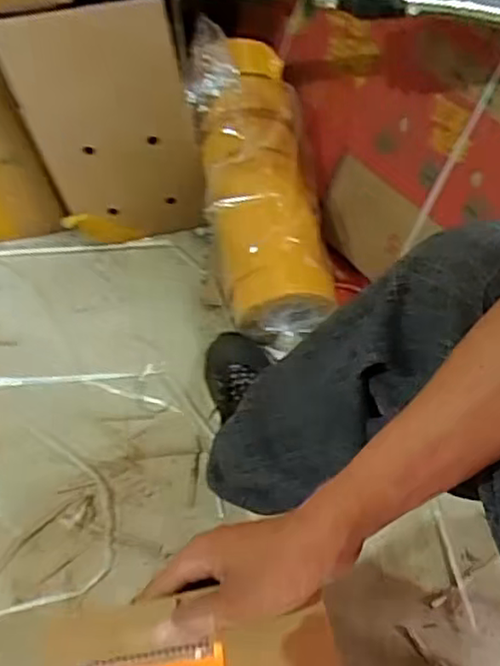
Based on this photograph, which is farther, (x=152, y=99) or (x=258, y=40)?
(x=258, y=40)

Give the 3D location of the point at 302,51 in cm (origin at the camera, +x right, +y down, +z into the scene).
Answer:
(8.0, -36.5, 98.0)

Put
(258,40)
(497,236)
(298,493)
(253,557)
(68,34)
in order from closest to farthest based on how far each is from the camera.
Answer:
(253,557), (497,236), (298,493), (68,34), (258,40)

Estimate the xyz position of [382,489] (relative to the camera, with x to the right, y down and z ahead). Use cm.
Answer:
(8.2, 9.7, 39.3)

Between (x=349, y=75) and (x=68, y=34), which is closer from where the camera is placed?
(x=68, y=34)

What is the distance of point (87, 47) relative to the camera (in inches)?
31.97

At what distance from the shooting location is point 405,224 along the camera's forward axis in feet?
3.08

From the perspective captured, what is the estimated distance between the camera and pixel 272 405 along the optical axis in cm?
67.7

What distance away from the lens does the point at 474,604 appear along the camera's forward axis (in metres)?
0.72

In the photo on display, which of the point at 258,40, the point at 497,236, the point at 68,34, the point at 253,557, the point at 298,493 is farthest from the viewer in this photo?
the point at 258,40

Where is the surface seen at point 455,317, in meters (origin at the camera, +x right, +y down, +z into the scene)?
(0.140, -0.008, 0.444)

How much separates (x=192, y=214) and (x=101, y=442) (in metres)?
0.38

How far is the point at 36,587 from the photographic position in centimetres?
77.9

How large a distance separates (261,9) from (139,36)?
0.830ft

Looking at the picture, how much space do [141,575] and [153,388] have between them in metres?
0.25

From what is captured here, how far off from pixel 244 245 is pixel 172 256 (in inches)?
7.68

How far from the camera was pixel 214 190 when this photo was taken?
91.4 cm

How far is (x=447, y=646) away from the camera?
2.274 feet

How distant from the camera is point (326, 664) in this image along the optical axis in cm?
40.3

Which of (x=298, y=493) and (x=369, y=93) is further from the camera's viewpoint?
(x=369, y=93)

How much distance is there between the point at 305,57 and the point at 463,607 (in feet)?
2.46

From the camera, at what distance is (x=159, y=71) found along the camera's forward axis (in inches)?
33.64

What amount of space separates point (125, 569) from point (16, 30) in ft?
1.95
